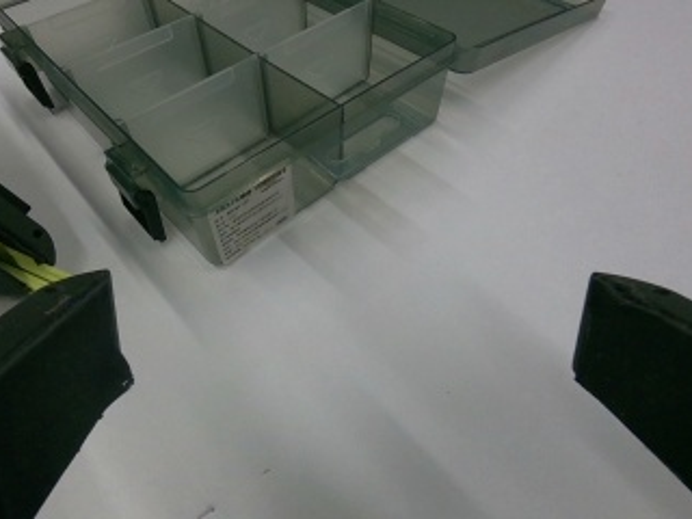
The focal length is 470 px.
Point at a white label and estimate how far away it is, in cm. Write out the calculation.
Location: (251, 215)
Endpoints: (217, 239), (292, 187)
Span in pixels = √((292 - 217)² + (239 - 187)²) = 91 px
Physical span ≈ 3.3 cm
Distance = focal length · physical span / span in pixels = 470 · 3.3 / 91 = 17.0 cm
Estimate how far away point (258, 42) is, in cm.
24.1
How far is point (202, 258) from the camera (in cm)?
18.0
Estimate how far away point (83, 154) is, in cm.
22.1
